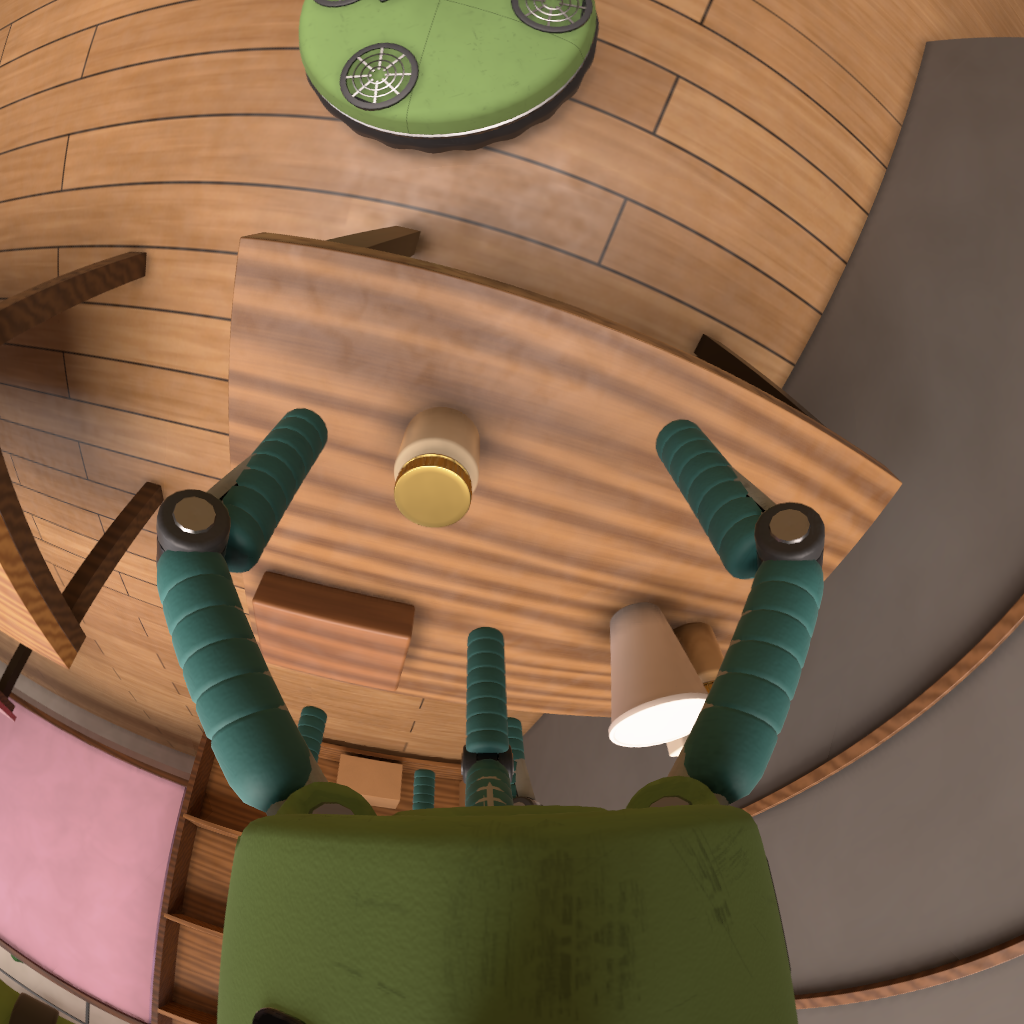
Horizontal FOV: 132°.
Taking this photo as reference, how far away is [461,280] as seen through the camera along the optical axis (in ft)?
1.12

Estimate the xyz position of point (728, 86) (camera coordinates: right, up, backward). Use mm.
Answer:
(503, 989, -597)

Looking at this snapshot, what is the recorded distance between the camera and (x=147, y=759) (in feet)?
7.89

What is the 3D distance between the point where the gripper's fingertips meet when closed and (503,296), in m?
0.29

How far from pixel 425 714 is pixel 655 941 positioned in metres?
2.48

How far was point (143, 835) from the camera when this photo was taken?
1608 mm

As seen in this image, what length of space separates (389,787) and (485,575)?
8.116 feet

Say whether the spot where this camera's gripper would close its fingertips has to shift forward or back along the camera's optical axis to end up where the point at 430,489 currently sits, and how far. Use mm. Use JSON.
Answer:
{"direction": "forward", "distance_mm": 224}

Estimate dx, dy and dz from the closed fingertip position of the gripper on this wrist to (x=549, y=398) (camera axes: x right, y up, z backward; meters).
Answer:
(0.043, 0.110, -0.285)

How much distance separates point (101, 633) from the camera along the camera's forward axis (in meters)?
1.81

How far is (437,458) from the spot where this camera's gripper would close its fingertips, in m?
0.23

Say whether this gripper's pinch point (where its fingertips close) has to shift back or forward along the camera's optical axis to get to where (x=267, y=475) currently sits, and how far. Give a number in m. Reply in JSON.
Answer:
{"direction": "back", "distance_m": 0.050}

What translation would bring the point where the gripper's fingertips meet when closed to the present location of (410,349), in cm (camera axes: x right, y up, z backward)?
(-8.6, 14.9, -24.7)

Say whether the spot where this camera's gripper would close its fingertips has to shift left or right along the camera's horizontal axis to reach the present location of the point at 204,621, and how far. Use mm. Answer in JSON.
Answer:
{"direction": "left", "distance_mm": 39}

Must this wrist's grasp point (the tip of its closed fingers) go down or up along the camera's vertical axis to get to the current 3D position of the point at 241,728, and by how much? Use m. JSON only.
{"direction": "down", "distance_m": 0.028}

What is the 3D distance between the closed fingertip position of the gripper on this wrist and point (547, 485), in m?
0.35

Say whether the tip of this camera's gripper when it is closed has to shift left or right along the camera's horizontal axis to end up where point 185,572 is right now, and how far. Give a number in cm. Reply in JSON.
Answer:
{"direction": "left", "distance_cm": 4.5}

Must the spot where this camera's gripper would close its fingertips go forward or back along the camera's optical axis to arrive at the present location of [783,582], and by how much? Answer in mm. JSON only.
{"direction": "back", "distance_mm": 65}

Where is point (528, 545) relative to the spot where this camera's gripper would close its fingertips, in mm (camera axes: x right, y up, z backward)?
(26, -39, -404)

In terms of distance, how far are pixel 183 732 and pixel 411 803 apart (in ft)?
6.87
